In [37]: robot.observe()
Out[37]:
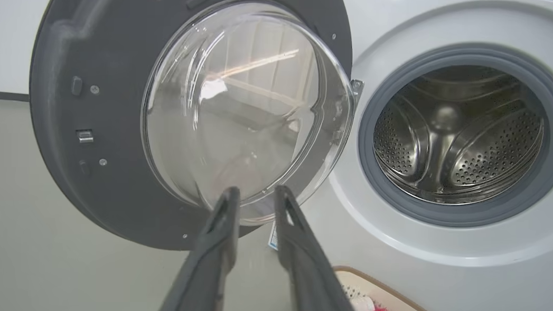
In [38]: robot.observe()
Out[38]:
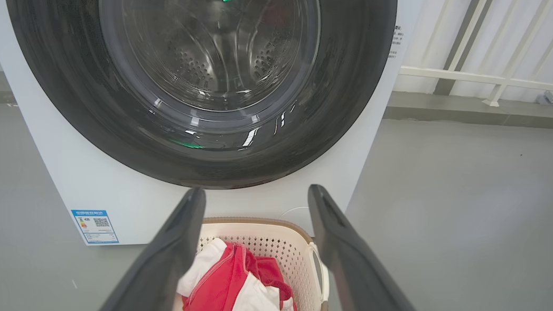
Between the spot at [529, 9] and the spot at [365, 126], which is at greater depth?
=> The spot at [529, 9]
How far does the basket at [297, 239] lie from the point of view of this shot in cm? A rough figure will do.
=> About 52 centimetres
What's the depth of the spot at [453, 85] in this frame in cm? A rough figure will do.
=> About 147 centimetres
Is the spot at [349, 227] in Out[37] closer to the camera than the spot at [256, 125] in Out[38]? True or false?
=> False
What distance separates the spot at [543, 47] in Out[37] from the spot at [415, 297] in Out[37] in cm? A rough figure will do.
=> About 54 centimetres
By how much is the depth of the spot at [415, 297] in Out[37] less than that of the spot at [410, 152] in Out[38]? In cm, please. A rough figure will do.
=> 51 centimetres
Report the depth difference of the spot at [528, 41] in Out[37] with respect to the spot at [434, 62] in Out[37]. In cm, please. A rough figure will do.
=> About -8 centimetres
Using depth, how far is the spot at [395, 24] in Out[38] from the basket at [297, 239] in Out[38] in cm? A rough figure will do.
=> About 40 centimetres
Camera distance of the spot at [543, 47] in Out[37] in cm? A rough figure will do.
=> About 37 centimetres
